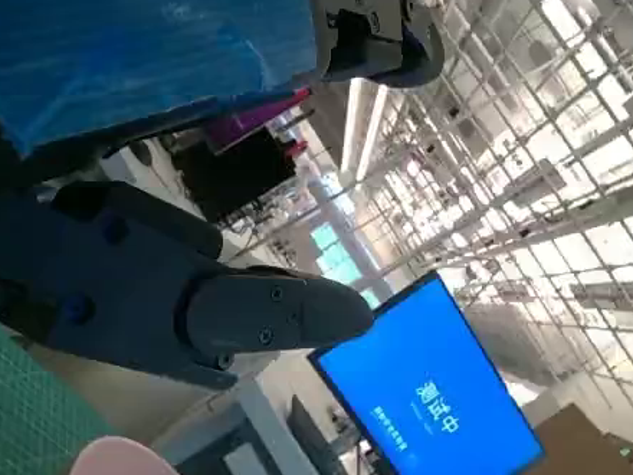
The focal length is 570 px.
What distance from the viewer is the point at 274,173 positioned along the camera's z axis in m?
1.909

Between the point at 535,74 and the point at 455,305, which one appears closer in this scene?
the point at 455,305

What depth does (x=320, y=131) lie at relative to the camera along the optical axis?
5.339 meters

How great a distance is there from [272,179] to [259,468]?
104.9cm

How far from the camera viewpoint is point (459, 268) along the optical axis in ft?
19.159

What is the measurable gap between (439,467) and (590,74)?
299.0 cm

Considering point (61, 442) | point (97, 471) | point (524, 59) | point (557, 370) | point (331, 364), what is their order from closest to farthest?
point (97, 471)
point (61, 442)
point (331, 364)
point (524, 59)
point (557, 370)

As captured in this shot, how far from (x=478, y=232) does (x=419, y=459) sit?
4.764 metres

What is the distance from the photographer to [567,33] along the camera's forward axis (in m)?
3.396

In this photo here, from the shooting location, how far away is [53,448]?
451mm

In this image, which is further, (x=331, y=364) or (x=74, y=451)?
(x=331, y=364)

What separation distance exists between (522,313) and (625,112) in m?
2.985

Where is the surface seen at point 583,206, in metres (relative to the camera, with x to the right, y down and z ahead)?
(1.961, -0.228, 4.082)

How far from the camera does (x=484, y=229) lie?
18.778 feet

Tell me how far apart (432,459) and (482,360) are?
9.83 inches

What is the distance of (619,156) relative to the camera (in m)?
3.565

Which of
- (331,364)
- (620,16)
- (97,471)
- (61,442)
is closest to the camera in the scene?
(97,471)

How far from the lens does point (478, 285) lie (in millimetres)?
5824

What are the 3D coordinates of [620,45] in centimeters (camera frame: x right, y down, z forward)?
(167.6, -105.9, 303.9)

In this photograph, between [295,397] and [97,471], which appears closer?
[97,471]

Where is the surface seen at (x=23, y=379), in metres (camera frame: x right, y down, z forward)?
(-0.240, 0.116, 0.467)

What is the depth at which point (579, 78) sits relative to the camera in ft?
11.596

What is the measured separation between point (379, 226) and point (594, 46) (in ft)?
8.904
